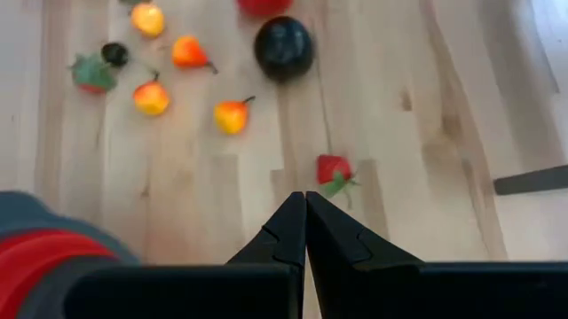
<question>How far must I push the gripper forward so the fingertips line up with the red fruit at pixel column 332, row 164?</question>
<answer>Approximately 13.4 cm</answer>
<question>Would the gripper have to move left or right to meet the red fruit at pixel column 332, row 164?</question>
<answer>Right</answer>
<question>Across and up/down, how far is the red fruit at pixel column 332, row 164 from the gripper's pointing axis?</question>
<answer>3.2 cm to the right, 3.6 cm down</answer>
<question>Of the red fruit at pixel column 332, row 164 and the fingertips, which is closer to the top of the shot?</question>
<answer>The red fruit at pixel column 332, row 164</answer>
